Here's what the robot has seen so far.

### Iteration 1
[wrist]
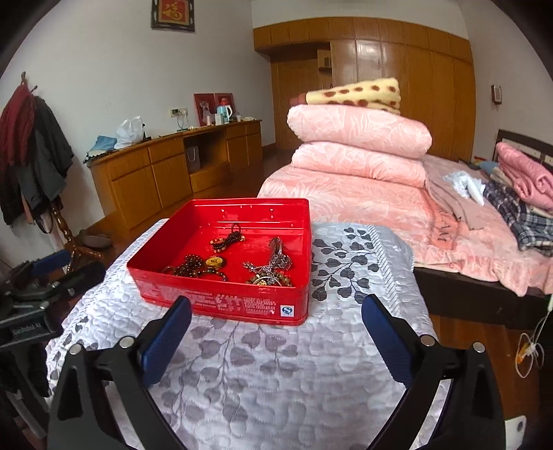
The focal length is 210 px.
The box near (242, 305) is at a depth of 0.23 metres.
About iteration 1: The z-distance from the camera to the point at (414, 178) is 0.75 metres.

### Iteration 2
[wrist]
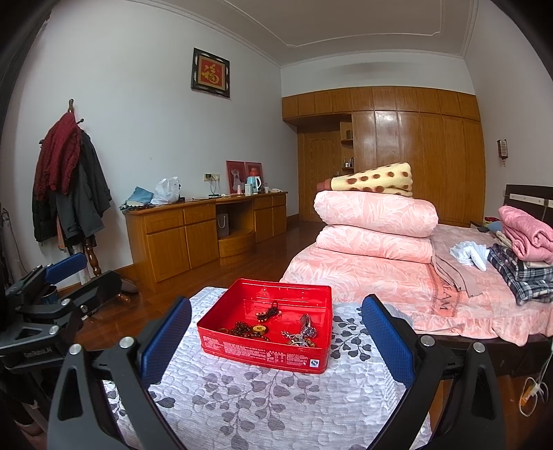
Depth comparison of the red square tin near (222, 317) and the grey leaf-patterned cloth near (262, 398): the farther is the red square tin.
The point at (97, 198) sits 1.18 metres from the camera.
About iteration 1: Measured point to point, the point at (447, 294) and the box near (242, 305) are 0.83 metres apart.
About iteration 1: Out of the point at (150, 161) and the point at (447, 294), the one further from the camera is the point at (150, 161).
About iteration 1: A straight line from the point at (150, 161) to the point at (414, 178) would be 1.77 metres long.
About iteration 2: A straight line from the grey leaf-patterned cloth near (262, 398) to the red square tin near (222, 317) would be 0.23 metres long.
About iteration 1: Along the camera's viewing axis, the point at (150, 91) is 1.52 metres out.
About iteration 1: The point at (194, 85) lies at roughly 1.99 metres from the camera.
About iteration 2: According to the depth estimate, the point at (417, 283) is 0.73 metres from the camera.
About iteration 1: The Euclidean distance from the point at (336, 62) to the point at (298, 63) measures 0.99 metres.
